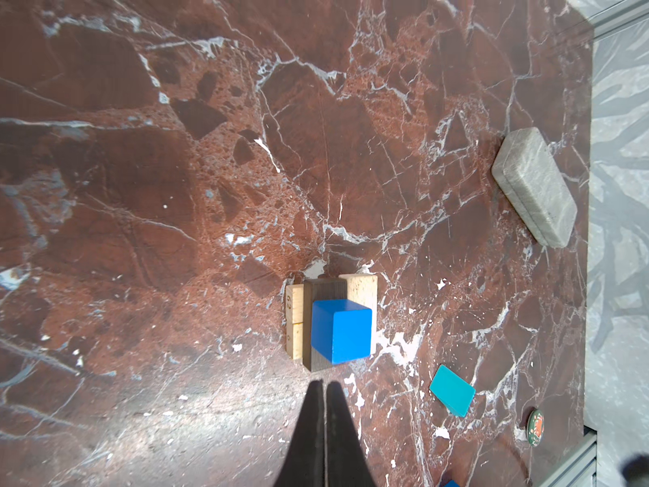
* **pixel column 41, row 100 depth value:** 145 mm
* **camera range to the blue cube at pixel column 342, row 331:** 168 mm
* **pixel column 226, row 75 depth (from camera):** 188 mm
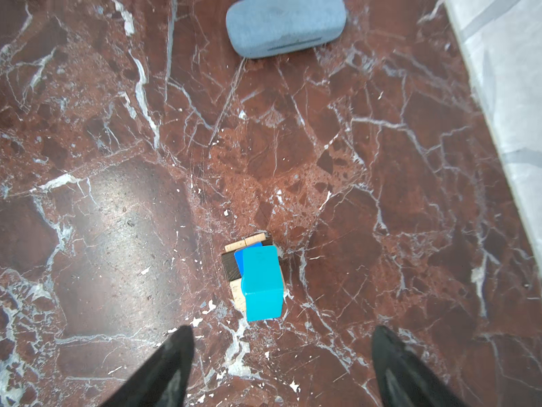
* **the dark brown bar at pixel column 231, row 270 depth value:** 260 mm
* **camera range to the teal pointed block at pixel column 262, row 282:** 180 mm
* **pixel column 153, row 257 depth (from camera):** 283 mm
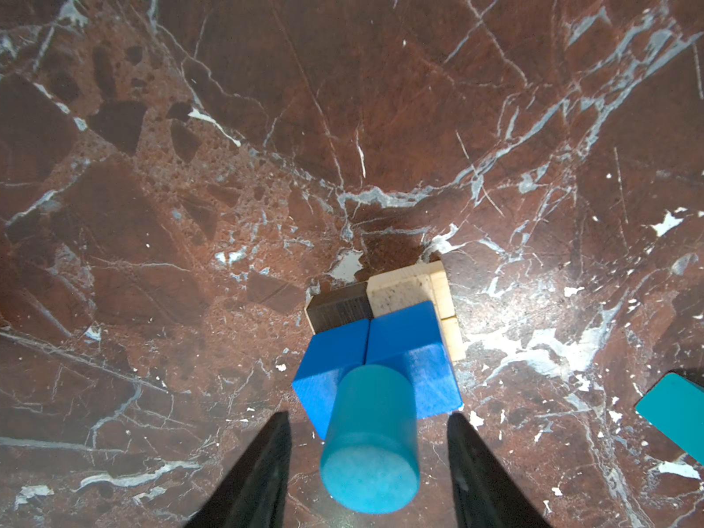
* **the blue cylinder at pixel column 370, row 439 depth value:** 82 mm
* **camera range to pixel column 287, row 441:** 95 mm
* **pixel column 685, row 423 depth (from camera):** 149 mm
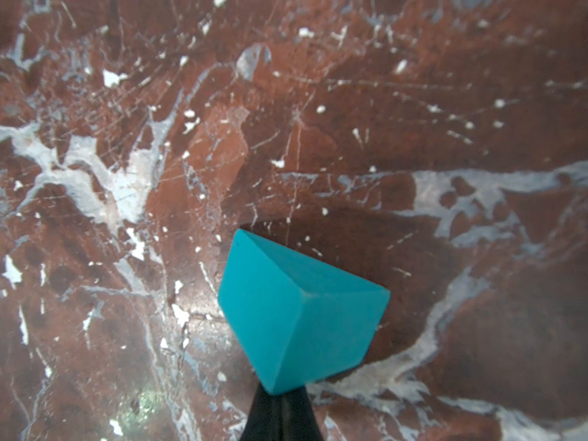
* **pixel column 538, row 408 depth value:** 90 mm
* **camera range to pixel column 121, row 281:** 99 mm
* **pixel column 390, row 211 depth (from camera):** 85 mm
